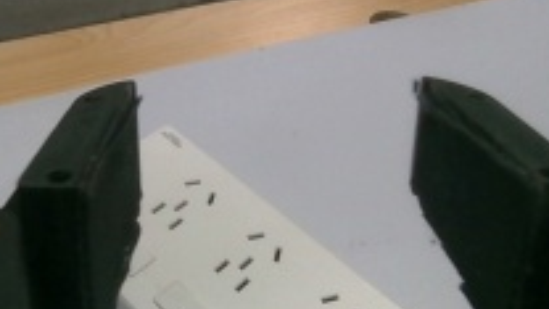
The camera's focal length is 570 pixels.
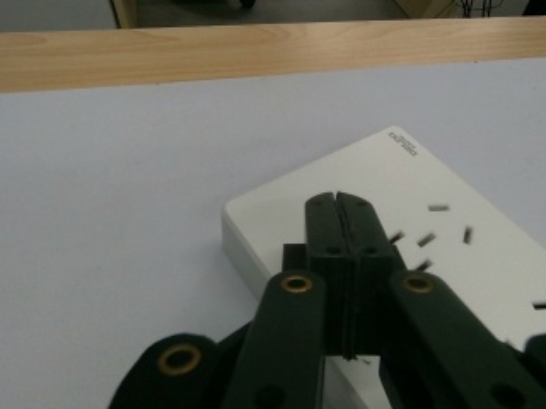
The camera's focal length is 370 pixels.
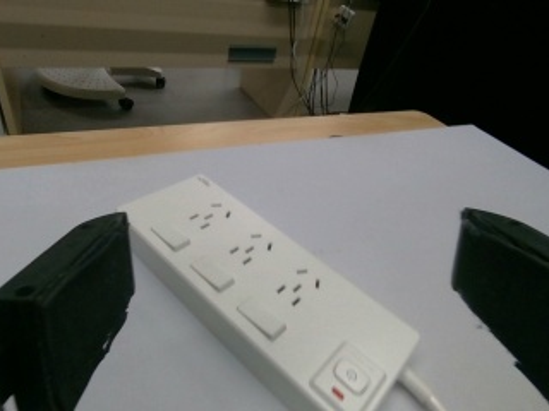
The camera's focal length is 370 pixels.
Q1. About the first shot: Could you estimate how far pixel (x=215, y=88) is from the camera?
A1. 385mm

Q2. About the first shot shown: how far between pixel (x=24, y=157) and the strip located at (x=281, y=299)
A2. 171mm

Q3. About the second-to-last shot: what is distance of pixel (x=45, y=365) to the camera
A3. 117mm

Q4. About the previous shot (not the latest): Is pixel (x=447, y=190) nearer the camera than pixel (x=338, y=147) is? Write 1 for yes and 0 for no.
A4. 1

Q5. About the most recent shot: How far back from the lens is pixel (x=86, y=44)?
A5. 1225mm

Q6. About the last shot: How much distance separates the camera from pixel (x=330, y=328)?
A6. 228mm

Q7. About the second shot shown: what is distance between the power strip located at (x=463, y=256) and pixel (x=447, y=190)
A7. 28mm

